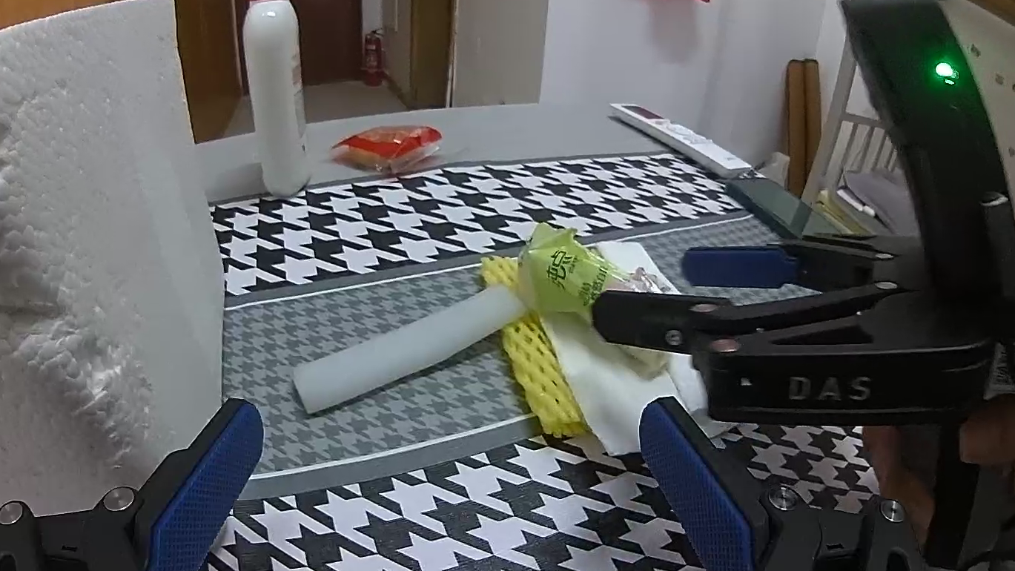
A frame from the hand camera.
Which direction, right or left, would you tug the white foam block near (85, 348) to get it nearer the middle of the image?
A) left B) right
B
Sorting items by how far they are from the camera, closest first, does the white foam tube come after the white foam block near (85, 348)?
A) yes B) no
A
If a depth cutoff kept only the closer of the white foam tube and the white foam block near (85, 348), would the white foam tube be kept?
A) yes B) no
B
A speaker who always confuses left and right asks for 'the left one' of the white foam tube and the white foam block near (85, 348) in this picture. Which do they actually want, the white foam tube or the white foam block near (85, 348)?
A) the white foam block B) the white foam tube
B
